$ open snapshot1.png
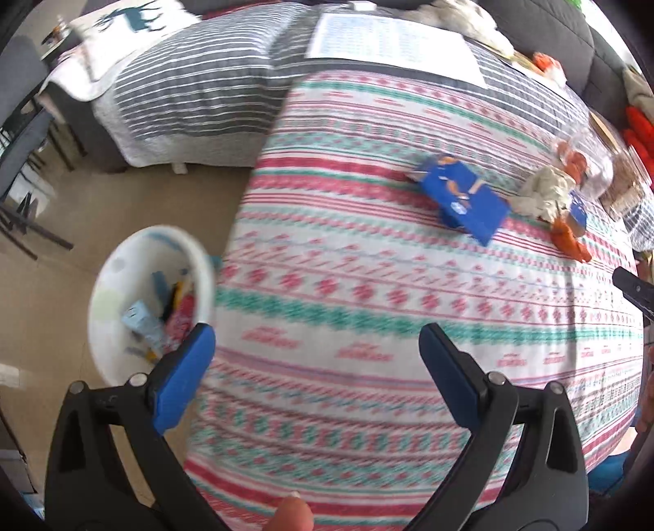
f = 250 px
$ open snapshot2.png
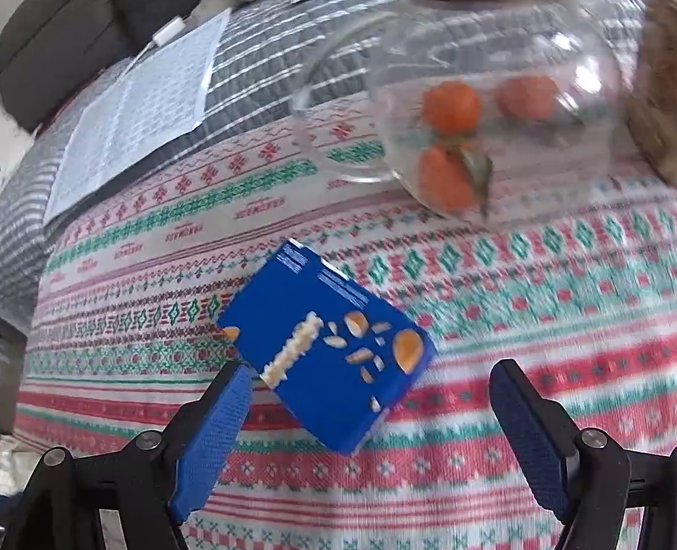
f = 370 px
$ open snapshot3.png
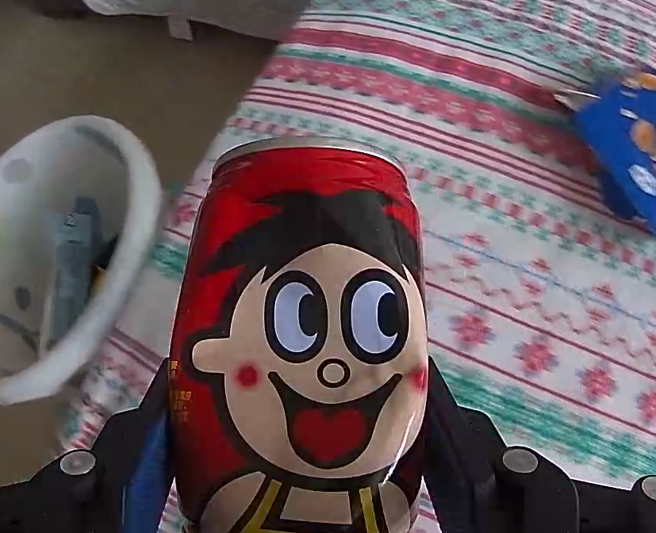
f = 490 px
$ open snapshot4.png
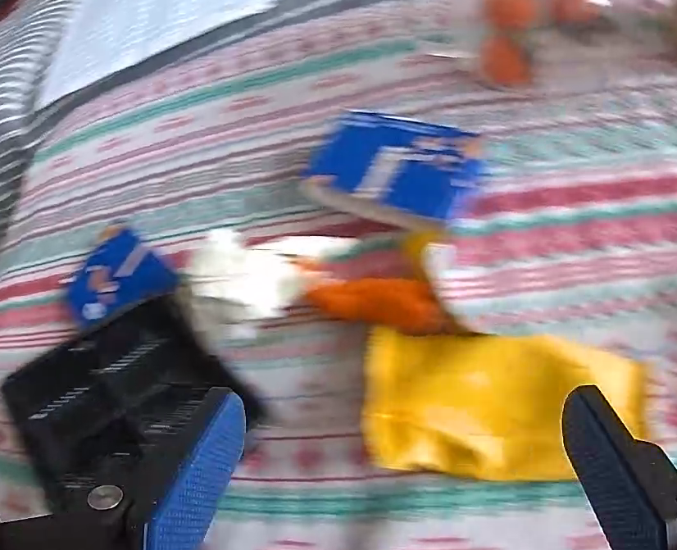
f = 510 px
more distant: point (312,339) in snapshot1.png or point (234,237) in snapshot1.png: Point (234,237) in snapshot1.png.
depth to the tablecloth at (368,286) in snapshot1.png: 19 cm.
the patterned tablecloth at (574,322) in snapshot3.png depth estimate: 18 cm.
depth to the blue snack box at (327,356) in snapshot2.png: 14 cm.
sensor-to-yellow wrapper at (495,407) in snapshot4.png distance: 19 cm.
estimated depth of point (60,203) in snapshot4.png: 41 cm.
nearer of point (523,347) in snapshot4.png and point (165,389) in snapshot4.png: Point (523,347) in snapshot4.png.
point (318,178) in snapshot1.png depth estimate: 23 cm.
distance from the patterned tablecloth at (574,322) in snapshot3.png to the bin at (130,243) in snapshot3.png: 20 cm.
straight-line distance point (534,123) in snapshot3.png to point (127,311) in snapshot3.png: 21 cm.
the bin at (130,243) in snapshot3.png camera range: 22 cm.
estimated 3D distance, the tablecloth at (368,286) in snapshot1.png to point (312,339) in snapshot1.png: 6 cm.
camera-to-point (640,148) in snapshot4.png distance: 25 cm.
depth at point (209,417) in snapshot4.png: 10 cm.
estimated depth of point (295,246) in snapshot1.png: 21 cm.
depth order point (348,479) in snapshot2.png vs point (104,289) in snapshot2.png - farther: Point (104,289) in snapshot2.png.
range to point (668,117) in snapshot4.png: 25 cm.
